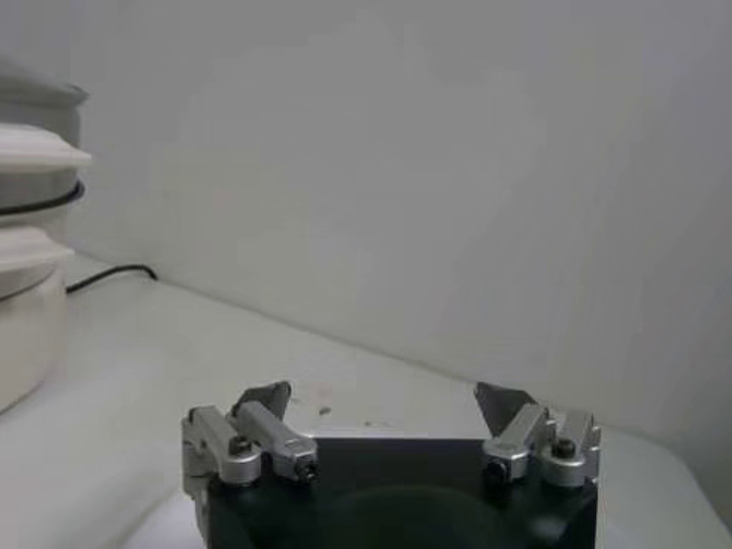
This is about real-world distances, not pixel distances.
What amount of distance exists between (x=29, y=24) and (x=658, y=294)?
2.640 ft

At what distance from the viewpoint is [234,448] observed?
0.142 meters

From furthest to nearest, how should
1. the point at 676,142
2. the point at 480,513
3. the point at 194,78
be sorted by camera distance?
the point at 194,78 → the point at 676,142 → the point at 480,513

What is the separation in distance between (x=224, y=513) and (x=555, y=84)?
0.460m

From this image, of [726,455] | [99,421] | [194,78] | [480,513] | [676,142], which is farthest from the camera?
[194,78]

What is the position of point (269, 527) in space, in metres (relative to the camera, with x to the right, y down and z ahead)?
(-0.024, 0.063, 0.120)

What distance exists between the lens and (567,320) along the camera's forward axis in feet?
1.630

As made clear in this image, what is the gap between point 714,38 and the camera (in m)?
0.413

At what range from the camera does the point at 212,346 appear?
50.0cm

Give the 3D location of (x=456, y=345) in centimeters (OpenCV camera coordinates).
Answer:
(10.0, 7.8, 53.8)

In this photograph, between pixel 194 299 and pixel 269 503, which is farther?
pixel 194 299

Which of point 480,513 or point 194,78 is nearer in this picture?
point 480,513

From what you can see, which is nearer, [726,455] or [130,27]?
[726,455]

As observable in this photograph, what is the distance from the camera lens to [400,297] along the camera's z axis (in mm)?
545

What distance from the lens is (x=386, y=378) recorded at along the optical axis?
51.6 cm

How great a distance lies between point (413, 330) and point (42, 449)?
0.357m

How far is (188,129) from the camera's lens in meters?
0.582

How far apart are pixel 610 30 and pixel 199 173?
458 mm

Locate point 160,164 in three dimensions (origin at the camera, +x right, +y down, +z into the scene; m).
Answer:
(-0.256, -0.136, 0.602)

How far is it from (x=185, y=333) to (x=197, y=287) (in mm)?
118

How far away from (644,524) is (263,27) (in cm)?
58.8

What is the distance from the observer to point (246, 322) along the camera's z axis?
0.573 m

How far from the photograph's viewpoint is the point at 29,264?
272 millimetres
